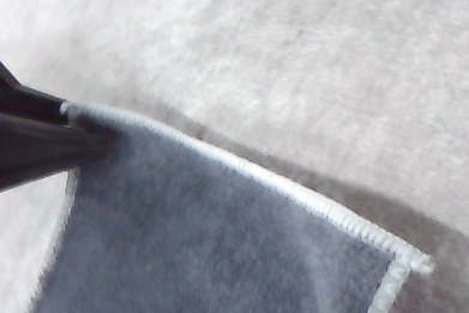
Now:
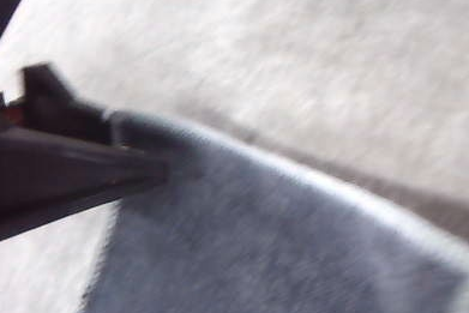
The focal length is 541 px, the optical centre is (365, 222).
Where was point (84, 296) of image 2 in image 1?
[41, 278]
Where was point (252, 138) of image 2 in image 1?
[202, 132]
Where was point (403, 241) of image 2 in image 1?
[331, 227]
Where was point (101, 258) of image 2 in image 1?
[58, 242]
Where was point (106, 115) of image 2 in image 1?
[63, 108]
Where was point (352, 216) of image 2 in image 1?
[286, 204]
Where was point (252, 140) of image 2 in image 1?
[202, 135]
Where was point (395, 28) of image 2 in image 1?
[331, 38]
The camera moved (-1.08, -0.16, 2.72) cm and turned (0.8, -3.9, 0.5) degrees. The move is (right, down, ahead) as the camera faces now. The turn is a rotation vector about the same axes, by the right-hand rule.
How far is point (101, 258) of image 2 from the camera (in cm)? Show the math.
In image 1: (58, 242)
Lens distortion: small
With the camera's turn undone = (58, 242) rotated by (-0.8, 3.9, -0.5) degrees = (105, 251)
Parallax in y = 251 - 258 = -7 px, too small to triangulate
Depth ~ 28.4 cm
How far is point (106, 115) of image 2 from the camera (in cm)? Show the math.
In image 1: (63, 108)
Lens distortion: small
With the camera's turn undone = (63, 108) rotated by (-0.8, 3.9, -0.5) degrees = (109, 122)
Parallax in y = 122 - 115 = 7 px, too small to triangulate
Depth ~ 26.0 cm
